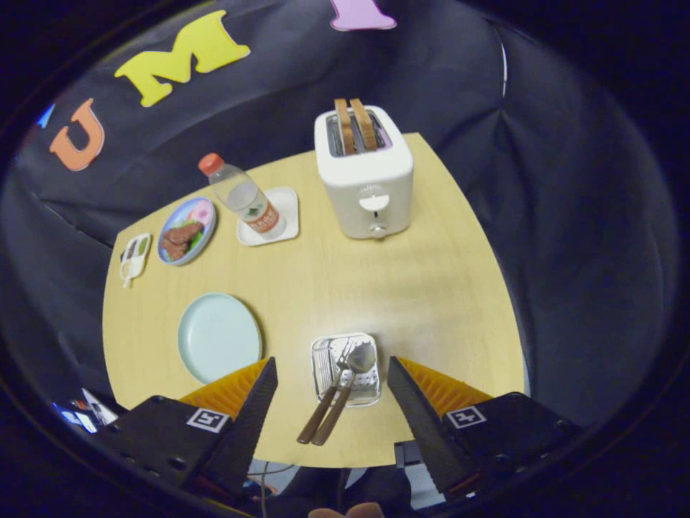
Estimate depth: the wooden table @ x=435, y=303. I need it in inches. I'd say 12.8 inches.
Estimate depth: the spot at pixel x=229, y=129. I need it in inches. I'd say 19.1 inches.
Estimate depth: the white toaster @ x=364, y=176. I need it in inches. I'd say 10.0 inches.
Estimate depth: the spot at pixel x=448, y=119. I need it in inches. I'd say 20.7 inches.
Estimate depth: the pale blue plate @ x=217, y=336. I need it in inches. I'd say 13.8 inches.
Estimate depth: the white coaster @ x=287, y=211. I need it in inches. I'd say 17.8 inches.
